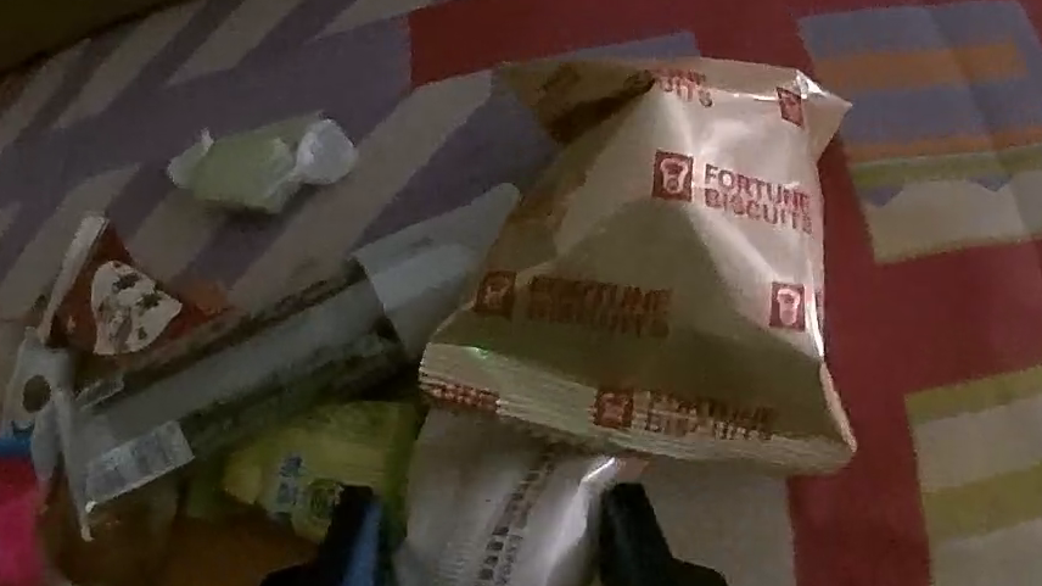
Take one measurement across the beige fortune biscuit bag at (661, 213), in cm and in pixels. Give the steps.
Physical span: about 5.9 cm
Edges: (632, 449), (680, 61)
Apparent span = sqrt((680 - 632)^2 + (449 - 61)^2) = 391 px
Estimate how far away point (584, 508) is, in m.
0.106
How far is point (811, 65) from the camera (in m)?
0.149
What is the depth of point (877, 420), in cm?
12.2
